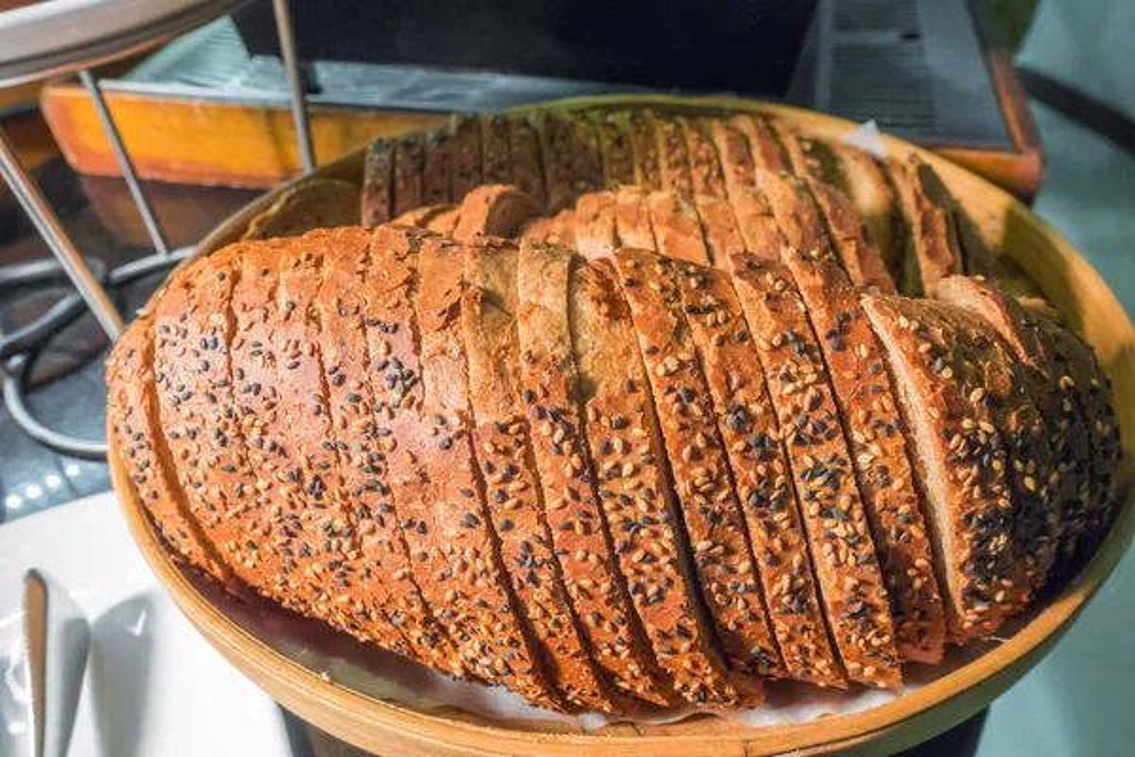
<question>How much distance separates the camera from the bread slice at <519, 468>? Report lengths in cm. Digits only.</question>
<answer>31.3</answer>
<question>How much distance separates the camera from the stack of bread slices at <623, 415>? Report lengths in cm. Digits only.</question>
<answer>31.3</answer>
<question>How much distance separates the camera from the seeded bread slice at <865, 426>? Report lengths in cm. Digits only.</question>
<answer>31.7</answer>
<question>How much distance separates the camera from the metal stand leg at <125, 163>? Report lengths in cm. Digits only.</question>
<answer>52.7</answer>
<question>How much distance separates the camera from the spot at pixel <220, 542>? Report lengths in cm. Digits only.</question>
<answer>36.2</answer>
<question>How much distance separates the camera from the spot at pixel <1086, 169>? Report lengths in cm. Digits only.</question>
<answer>63.8</answer>
